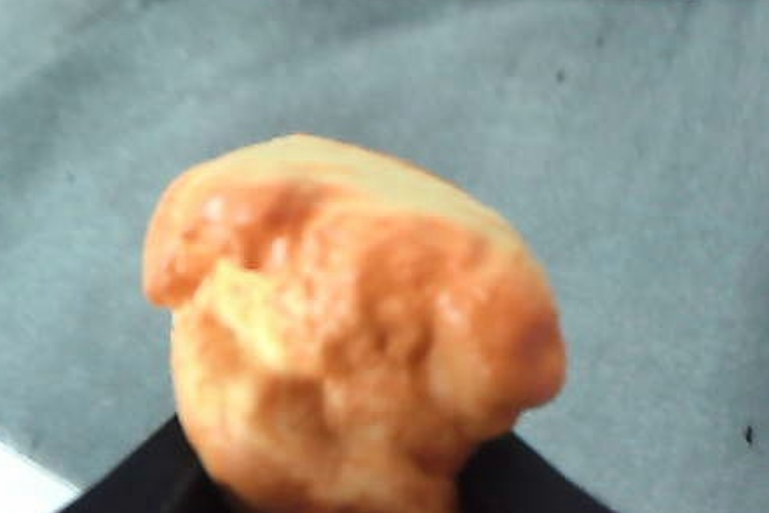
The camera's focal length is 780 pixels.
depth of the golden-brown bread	78 mm
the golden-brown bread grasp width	44 mm
